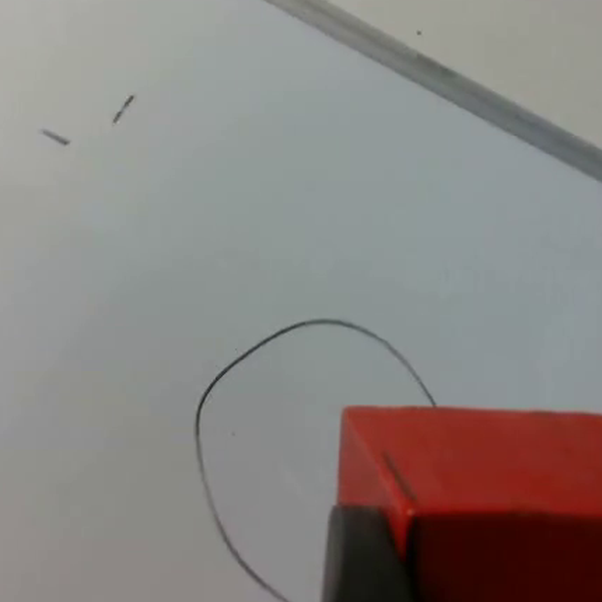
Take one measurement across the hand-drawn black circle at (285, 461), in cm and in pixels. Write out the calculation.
True span ≈ 11.2 cm
Edge pixels: (235, 557), (357, 325)
Span in pixels = sqrt((357 - 235)^2 + (557 - 325)^2) = 262 px
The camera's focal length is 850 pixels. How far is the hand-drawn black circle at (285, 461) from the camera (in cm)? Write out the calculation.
Depth = focal length * true span / span in pixels = 850 * 11.2 / 262 = 36.3 cm
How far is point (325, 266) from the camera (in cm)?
38.1
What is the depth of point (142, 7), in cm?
42.2
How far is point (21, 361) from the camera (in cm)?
35.0
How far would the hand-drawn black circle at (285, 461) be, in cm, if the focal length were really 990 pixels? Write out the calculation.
Depth = focal length * true span / span in pixels = 990 * 11.2 / 262 = 42.3 cm
